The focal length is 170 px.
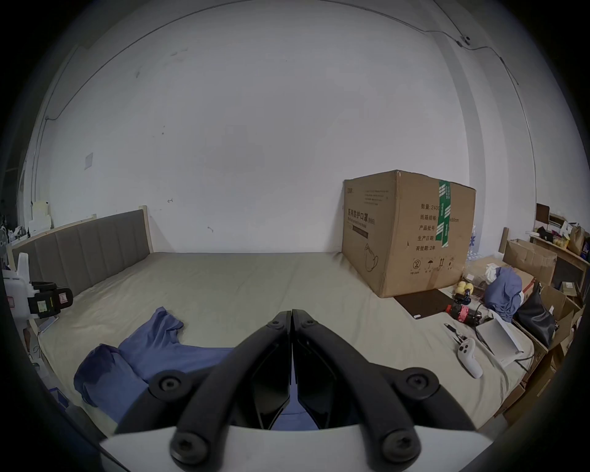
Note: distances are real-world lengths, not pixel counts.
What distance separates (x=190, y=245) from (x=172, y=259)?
19.1 cm

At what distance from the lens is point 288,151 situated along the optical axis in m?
1.04

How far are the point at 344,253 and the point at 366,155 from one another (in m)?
0.70

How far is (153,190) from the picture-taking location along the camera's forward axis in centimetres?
102.8

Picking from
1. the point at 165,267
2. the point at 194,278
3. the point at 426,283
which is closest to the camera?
the point at 426,283

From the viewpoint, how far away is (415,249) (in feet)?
1.89

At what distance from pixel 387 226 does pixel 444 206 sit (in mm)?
281

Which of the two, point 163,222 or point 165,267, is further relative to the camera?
point 163,222

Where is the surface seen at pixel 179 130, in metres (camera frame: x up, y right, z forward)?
(0.773, -0.843, 0.941)

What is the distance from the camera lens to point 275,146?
102.7cm

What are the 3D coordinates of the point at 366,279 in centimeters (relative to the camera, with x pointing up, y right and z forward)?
(-20.6, 34.3, 78.3)

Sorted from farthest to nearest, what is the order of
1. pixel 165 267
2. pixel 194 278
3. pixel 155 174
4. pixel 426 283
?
pixel 155 174 > pixel 165 267 > pixel 194 278 > pixel 426 283

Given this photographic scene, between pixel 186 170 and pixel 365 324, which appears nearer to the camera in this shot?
pixel 365 324

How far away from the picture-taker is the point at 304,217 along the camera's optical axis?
1.15 meters

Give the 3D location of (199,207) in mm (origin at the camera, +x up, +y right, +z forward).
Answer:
(204, -666, 1090)

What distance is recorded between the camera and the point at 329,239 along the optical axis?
1.20 meters

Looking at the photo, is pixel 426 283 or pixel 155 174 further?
pixel 155 174

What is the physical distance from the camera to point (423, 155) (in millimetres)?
1059

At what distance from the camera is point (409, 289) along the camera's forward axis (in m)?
0.62

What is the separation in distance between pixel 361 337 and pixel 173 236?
1345 mm

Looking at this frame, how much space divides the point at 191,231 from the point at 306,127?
3.528 feet

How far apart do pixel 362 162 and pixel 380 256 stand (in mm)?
732

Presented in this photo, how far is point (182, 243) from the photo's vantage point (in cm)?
114.0
